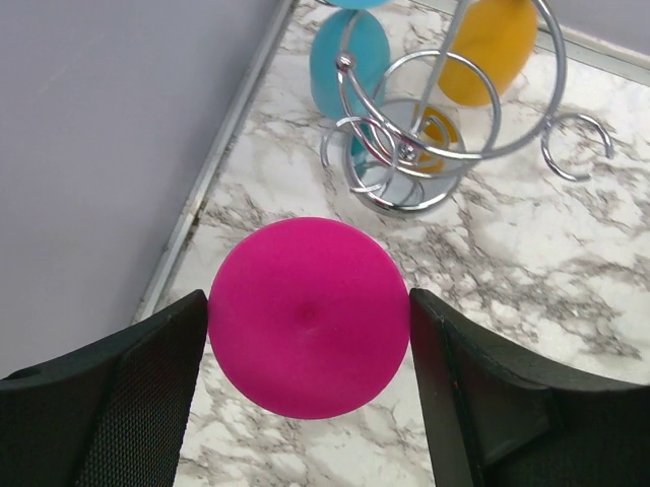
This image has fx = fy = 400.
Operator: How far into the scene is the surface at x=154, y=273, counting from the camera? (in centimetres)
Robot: It's 50.0 centimetres away.
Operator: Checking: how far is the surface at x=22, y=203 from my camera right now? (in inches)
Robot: Maybe 11.3 inches.
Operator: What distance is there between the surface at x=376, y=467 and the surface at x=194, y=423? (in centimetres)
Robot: Straight line: 21.7 centimetres.
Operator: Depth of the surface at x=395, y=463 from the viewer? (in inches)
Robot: Depth: 17.9 inches.
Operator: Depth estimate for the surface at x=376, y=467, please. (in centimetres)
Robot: Approximately 45.4 centimetres.
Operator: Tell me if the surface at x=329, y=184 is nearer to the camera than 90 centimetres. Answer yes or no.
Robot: yes
